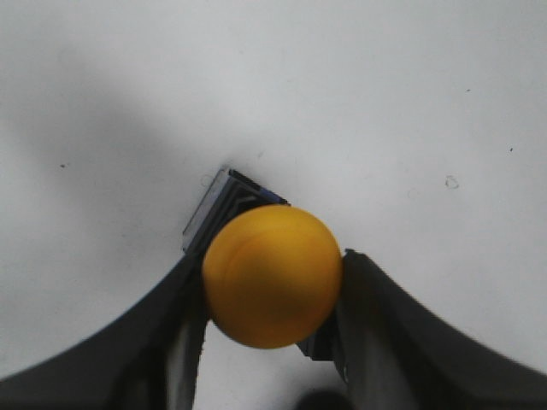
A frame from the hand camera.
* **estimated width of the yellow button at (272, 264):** 1.5 inches
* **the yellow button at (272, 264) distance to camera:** 4.4 inches
